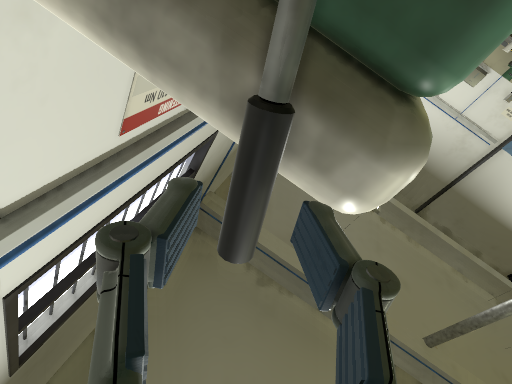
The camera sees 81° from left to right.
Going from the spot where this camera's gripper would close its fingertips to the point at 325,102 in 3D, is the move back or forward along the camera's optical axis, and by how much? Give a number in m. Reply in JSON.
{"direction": "forward", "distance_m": 0.021}

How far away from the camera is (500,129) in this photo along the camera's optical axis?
651.0cm

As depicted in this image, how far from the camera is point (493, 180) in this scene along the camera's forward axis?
7.070m

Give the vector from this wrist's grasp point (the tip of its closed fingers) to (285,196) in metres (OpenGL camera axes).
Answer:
(0.572, -0.073, -5.677)

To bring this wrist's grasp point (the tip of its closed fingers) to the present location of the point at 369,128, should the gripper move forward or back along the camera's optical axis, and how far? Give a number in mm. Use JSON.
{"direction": "forward", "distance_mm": 22}

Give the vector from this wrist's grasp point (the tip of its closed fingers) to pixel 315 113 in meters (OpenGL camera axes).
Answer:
(0.033, 0.053, -0.024)

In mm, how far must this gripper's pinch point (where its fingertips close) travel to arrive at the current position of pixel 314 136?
62

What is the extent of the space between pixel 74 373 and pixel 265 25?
330.9cm

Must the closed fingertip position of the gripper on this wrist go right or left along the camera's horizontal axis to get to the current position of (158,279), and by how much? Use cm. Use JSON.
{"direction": "left", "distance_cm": 2.9}

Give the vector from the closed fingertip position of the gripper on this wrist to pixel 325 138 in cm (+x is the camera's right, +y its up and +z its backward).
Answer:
(3.9, 4.1, -2.8)

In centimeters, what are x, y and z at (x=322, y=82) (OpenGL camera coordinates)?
(3.2, 5.3, -14.7)

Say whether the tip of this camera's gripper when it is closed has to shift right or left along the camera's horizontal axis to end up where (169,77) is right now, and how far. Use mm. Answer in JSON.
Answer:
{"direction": "left", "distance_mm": 45}

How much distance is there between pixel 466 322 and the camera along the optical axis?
3.889 m

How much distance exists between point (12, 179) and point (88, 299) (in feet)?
5.177

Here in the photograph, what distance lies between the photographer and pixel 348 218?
638.3cm

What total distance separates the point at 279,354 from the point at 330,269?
3.983 m

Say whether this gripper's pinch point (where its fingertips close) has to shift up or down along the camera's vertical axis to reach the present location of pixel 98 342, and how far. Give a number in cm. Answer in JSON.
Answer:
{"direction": "down", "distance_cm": 1.8}

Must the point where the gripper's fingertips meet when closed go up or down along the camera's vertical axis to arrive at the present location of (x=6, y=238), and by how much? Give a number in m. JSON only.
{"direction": "down", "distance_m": 0.094}

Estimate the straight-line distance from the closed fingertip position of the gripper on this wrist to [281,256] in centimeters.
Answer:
401.9

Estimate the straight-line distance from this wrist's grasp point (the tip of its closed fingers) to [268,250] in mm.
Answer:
3978
